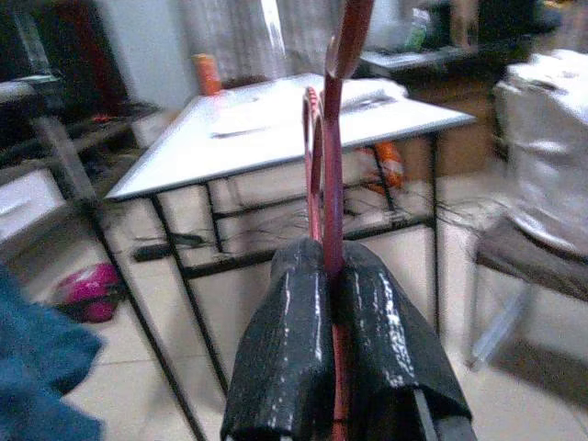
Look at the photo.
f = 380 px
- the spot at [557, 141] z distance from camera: 66.1 cm.
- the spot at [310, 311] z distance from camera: 6.4 cm.
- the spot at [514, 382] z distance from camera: 93.6 cm.
